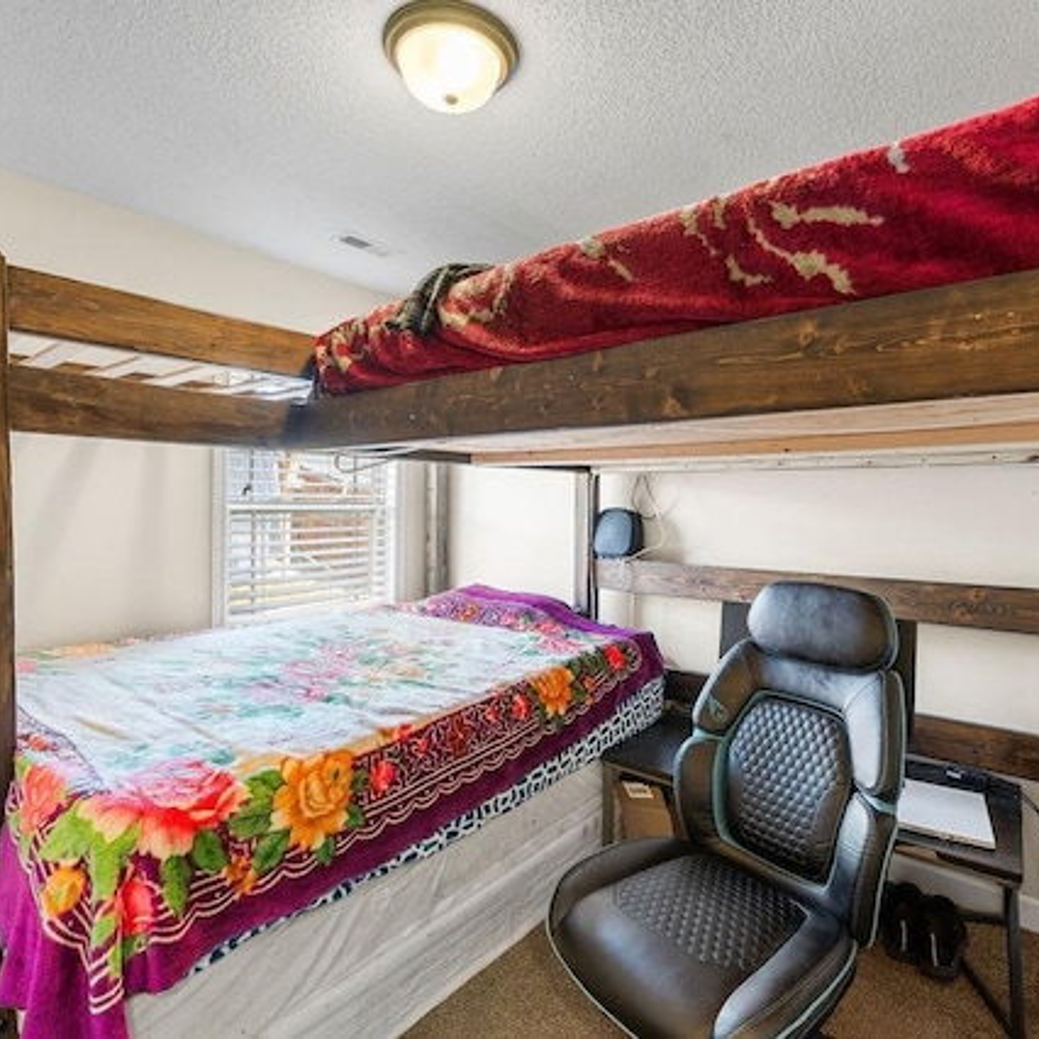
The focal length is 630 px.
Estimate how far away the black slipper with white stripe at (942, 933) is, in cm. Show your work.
Edge pixels: (944, 896), (942, 981)
Actual size ≈ 27.0 cm
Size in the image = √((944 - 942)² + (981 - 896)²) = 85 px
Depth = focal length × actual size / size in the image = 630 × 27.0 / 85 = 200.1 cm
